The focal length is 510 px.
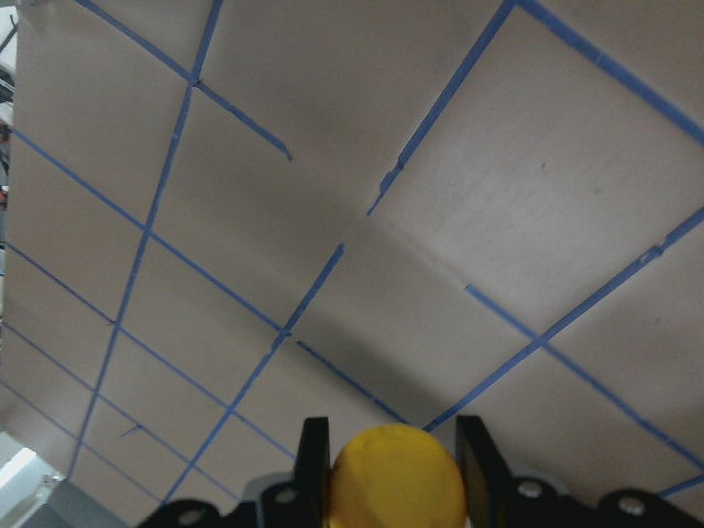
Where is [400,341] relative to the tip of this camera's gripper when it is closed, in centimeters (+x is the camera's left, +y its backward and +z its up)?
(-4.7, -48.3, -4.0)

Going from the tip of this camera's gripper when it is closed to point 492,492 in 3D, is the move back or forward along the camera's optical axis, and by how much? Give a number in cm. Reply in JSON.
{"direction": "back", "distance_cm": 4.3}

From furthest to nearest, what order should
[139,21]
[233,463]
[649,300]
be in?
[233,463]
[139,21]
[649,300]

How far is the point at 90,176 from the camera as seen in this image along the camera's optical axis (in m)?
0.699

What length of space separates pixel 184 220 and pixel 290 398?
31.4cm

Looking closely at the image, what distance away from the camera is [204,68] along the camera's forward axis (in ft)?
1.798

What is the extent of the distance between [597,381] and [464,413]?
0.568 feet

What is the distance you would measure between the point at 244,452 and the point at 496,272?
609mm

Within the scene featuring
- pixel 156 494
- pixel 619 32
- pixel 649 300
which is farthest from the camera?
pixel 156 494

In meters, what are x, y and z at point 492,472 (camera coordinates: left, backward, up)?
(-0.033, -0.122, -0.050)

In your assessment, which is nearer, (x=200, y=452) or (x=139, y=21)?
(x=139, y=21)

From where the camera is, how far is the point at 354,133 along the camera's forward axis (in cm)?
52.1

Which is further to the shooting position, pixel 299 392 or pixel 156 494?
pixel 156 494

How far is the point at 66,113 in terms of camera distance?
2.155 ft

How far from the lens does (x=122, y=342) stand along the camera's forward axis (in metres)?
0.884

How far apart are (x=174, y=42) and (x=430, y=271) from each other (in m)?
0.370

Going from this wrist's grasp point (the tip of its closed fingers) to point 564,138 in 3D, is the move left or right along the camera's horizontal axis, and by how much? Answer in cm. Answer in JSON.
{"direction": "right", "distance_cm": 17.3}

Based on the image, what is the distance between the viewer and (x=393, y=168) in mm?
524

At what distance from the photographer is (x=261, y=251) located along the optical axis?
2.141ft

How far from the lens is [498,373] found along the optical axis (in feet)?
2.001

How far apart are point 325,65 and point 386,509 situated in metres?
0.442

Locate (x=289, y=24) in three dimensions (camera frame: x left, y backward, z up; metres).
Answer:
(0.061, -0.488, 0.228)

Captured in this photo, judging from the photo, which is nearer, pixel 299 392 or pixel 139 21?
pixel 139 21

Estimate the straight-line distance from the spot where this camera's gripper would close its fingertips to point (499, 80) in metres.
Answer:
0.375

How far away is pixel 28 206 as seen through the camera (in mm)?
789

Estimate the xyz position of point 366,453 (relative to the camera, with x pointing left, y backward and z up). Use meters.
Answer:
(-0.004, -0.150, -0.056)

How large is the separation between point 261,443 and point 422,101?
25.75 inches
